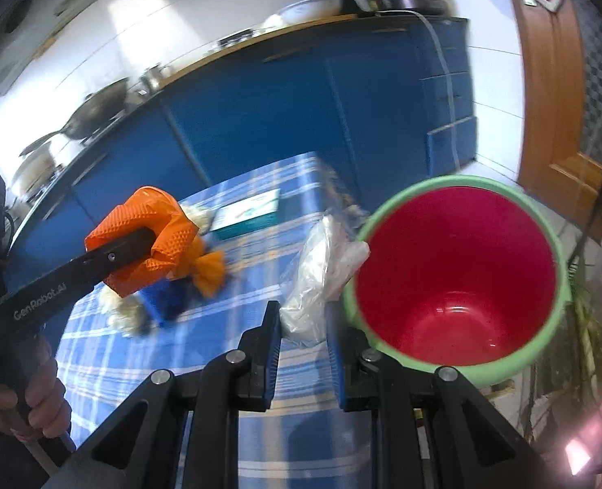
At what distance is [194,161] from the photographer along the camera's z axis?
2.097 ft

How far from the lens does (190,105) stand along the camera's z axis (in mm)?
543

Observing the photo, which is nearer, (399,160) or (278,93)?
(278,93)

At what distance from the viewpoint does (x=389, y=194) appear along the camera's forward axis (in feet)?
3.277

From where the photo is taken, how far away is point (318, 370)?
160mm

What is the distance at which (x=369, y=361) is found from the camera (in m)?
0.073

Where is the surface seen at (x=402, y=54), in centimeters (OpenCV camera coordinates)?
(35.8, -67.2, 64.0)

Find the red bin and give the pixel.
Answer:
(453, 362)

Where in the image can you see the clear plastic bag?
[321,276]

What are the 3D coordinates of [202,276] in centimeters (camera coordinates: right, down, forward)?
(-10.2, 3.3, 24.4)

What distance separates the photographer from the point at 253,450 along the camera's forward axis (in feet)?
0.421

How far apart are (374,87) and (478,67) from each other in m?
0.628

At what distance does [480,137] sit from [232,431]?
1446 millimetres

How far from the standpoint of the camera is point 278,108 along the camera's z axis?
64.0 centimetres

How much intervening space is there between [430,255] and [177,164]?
0.660 m

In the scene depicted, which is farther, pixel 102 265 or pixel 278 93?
pixel 278 93

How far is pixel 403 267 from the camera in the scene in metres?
0.349

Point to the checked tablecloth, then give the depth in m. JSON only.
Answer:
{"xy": [261, 435], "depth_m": 0.135}

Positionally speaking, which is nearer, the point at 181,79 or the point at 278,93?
the point at 181,79

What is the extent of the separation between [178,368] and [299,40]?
77.6 cm
